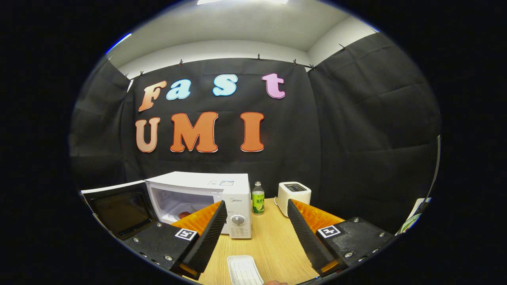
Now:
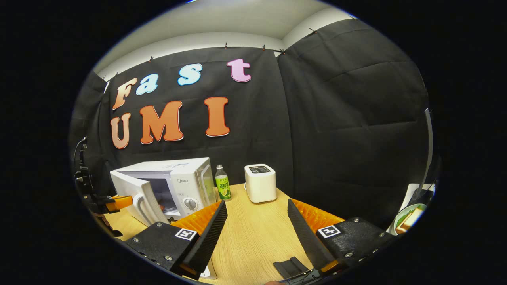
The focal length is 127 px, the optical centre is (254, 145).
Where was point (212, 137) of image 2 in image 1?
[246, 152]
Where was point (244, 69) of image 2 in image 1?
[279, 84]
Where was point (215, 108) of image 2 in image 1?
[251, 124]
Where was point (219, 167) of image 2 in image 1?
[258, 183]
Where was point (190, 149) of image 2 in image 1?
[223, 162]
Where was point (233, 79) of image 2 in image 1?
[269, 95]
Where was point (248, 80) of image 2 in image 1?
[283, 97]
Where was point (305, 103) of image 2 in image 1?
[336, 123]
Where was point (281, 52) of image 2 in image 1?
[311, 68]
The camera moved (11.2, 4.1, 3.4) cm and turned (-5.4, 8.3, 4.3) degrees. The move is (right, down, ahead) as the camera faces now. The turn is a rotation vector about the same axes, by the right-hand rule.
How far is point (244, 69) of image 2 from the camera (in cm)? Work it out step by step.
Match in image 1: (279, 84)
Lens distortion: too large to triangulate
Estimated depth ≈ 90.1 cm
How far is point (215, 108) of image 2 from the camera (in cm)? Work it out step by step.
Match in image 1: (251, 124)
Lens distortion: too large to triangulate
Estimated depth ≈ 83.9 cm
